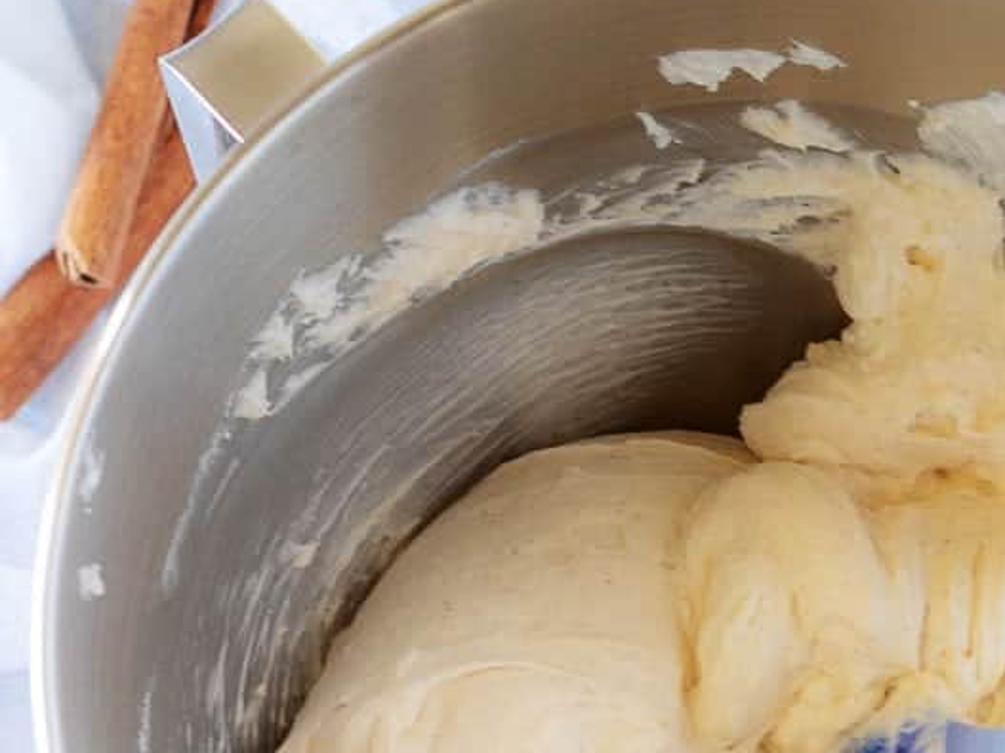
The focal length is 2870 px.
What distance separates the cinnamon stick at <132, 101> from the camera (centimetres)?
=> 56.3 cm from the camera.
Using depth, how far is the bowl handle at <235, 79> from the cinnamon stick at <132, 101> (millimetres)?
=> approx 123 mm
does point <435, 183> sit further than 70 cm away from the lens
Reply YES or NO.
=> NO
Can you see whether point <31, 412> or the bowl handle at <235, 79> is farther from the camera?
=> I think point <31, 412>.
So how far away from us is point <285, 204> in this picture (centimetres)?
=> Looks like 45.8 cm.
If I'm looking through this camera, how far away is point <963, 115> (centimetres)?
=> 47.8 cm, roughly.
